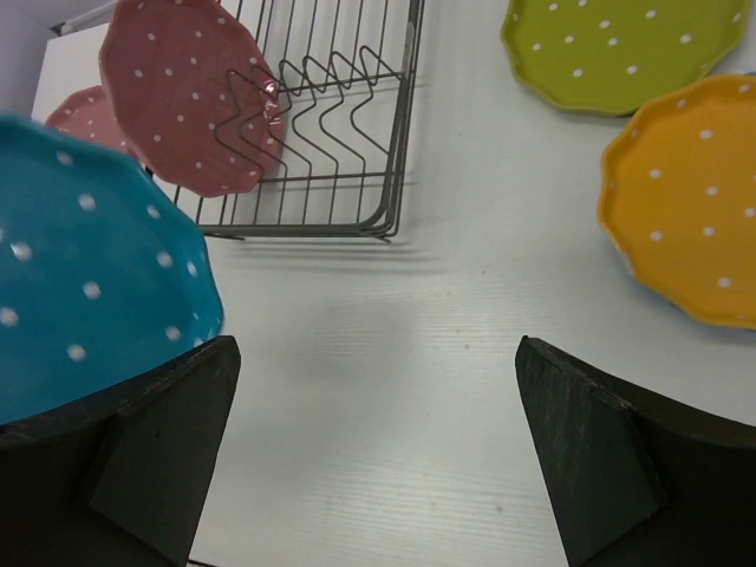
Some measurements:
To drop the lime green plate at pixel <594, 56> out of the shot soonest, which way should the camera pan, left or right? left
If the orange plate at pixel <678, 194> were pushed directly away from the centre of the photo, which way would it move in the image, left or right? right
